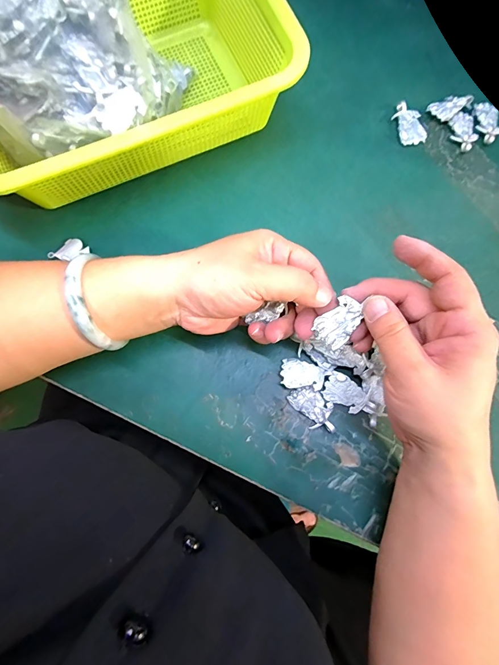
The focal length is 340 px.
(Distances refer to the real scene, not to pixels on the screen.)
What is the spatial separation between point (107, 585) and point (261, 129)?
1.148 ft

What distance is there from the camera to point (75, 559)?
0.479 ft

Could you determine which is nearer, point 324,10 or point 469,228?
point 469,228

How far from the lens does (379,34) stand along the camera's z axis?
35.6cm

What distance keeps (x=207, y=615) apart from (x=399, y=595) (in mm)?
132

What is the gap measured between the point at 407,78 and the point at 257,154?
0.176 meters

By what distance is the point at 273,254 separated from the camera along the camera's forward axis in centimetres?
22.6

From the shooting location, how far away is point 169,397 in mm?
270

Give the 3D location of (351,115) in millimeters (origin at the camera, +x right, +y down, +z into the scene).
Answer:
(99, -210, 332)

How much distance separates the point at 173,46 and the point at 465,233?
0.335m

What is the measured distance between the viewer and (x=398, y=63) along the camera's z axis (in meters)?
0.346

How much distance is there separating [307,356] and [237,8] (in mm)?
315

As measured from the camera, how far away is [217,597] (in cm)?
16.1

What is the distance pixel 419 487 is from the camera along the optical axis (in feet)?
0.676

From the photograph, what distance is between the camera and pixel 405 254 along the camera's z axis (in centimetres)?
21.0

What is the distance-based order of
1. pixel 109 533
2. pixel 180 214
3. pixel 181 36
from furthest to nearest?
pixel 181 36 > pixel 180 214 > pixel 109 533

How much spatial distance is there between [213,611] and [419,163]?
369mm

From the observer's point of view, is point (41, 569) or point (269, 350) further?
point (269, 350)

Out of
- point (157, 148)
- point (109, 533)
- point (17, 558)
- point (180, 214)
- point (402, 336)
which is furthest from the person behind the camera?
point (180, 214)

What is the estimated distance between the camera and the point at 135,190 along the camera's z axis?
0.308 m

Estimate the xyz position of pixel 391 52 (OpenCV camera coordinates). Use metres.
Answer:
(0.145, -0.286, 0.350)

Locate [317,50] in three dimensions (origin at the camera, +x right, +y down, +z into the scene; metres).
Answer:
(0.069, -0.286, 0.348)

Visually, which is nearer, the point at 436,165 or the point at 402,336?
the point at 402,336
